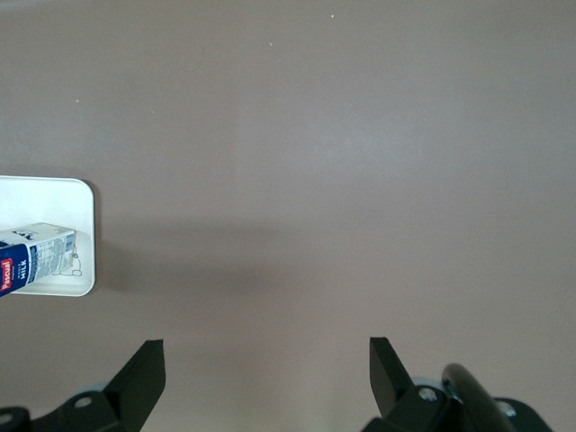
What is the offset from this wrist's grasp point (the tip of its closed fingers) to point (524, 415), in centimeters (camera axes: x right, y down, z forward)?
(7.3, -0.7, -7.2)

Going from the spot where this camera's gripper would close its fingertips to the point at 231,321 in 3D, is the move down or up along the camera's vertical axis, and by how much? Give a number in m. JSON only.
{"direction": "down", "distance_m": 0.137}

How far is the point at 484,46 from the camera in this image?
1.924 ft

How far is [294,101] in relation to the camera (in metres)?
0.608

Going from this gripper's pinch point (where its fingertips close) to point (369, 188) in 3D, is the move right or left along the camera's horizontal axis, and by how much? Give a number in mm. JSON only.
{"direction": "right", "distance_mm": 152}

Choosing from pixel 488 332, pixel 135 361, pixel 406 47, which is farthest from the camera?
pixel 488 332

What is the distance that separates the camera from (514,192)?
0.612 meters

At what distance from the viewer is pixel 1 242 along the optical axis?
503 mm

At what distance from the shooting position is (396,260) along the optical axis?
24.92 inches

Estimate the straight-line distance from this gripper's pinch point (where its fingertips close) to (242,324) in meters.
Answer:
0.518

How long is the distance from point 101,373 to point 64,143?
1.465 ft

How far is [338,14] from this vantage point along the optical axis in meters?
0.589

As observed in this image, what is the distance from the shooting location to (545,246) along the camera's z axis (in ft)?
2.036

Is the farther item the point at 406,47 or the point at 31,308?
the point at 31,308

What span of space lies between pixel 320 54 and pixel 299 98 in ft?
0.271

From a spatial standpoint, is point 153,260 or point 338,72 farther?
point 153,260

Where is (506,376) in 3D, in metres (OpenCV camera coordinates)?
(0.407, 0.300, 0.650)

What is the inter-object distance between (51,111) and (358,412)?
0.803 metres

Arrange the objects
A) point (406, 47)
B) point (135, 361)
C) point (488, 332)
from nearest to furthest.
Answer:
point (135, 361), point (406, 47), point (488, 332)

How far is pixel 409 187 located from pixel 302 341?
34.5 centimetres

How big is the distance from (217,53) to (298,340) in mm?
540

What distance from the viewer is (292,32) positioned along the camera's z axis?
595mm

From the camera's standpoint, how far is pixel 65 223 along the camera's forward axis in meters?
0.641

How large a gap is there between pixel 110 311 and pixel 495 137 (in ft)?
2.541

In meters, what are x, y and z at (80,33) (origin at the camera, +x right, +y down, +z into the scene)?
(-0.369, -0.324, 0.607)

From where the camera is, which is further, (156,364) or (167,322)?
(167,322)

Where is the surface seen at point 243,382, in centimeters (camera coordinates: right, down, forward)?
(-9.0, 31.8, 66.9)
